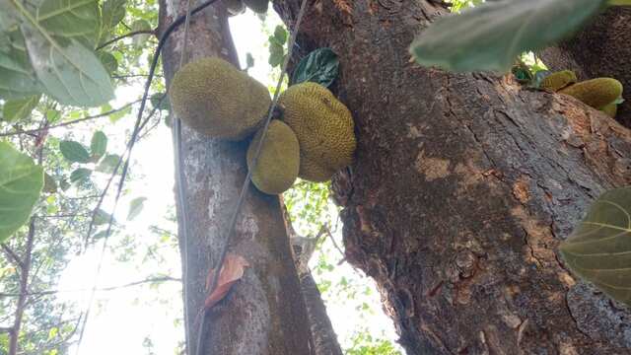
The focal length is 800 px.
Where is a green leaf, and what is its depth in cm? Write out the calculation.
Location: (316, 68)
Opposite edges: (291, 80), (338, 59)
Size in pixels = sqrt((338 - 291)^2 + (80 - 59)^2) = 51 px
Physical size: about 15.4 cm
Depth = focal length * physical size / size in pixels = 800 * 15.4 / 51 = 241.6 cm
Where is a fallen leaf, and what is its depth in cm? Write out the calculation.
Location: (225, 278)
Opposite edges: (204, 308), (241, 256)
Size in pixels = sqrt((241 - 204)^2 + (308 - 256)^2) = 64 px
Physical size: about 16.2 cm
Depth = focal length * physical size / size in pixels = 800 * 16.2 / 64 = 202.5 cm
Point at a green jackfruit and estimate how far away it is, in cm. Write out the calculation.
Location: (219, 99)
Opposite edges: (173, 82), (264, 116)
Size in pixels = sqrt((264 - 173)^2 + (116 - 82)^2) = 97 px
Physical size: about 27.9 cm
Depth = focal length * physical size / size in pixels = 800 * 27.9 / 97 = 230.1 cm
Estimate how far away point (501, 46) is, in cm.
109.6
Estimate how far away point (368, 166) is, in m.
2.199
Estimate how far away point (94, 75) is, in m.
1.544
